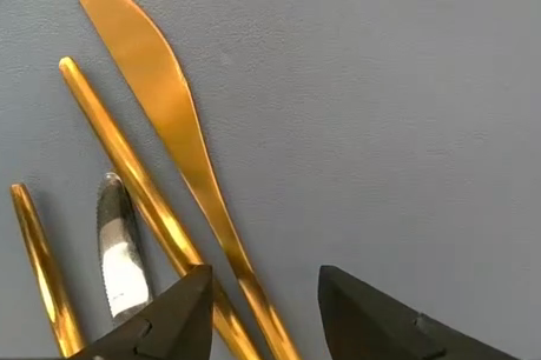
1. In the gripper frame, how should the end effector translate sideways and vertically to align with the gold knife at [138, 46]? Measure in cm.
left by 3.5, up by 6.3
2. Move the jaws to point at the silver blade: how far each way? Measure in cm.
left by 4.2, up by 0.2
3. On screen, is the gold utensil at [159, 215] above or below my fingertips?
above
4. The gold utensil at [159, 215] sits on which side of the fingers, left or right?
left
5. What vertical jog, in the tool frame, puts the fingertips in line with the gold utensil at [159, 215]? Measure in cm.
up by 1.7
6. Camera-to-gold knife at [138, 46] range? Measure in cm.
10.3
